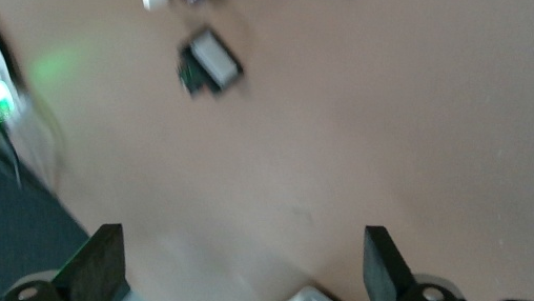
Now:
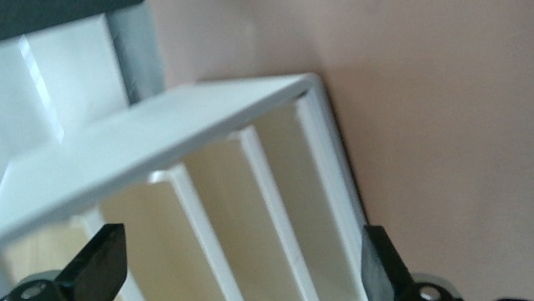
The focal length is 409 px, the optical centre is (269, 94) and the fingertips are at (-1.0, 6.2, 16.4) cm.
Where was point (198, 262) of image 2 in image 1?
out of view
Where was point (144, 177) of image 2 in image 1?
out of view
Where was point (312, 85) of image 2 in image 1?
[311, 296]
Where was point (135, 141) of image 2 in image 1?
out of view
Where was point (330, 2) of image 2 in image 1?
[282, 233]
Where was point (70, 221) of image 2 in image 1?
out of view
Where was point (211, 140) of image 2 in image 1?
out of view
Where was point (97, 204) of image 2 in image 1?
out of view
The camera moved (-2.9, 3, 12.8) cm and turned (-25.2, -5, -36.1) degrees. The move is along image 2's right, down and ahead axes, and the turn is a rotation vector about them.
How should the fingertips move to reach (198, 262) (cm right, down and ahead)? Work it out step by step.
Match in image 1: out of view, so can't triangulate
Depth by eye: about 37.3 cm
Right of the camera = (x - centre x) * depth / focal length = (198 - 269) * 37.3 / 409 = -6.5 cm
Down from the camera = (y - centre y) * depth / focal length = (262 - 94) * 37.3 / 409 = 15.3 cm
Offset = (right, down, depth) - fingertips = (-6.5, 15.3, 37.3) - (-1.0, 6.2, 16.4) = (-5.5, 9.1, 20.9) cm
Is that point where the fingertips would close? no
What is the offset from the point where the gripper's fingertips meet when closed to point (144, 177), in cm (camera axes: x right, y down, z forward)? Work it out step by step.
Match in image 1: out of view, so can't triangulate
Depth by eye: about 30.3 cm
Right of the camera = (x - centre x) * depth / focal length = (144 - 269) * 30.3 / 409 = -9.3 cm
Down from the camera = (y - centre y) * depth / focal length = (177 - 94) * 30.3 / 409 = 6.1 cm
Offset = (right, down, depth) - fingertips = (-9.3, 6.1, 30.3) - (-1.0, 6.2, 16.4) = (-8.3, -0.1, 13.9) cm
Is that point where the fingertips would close? no
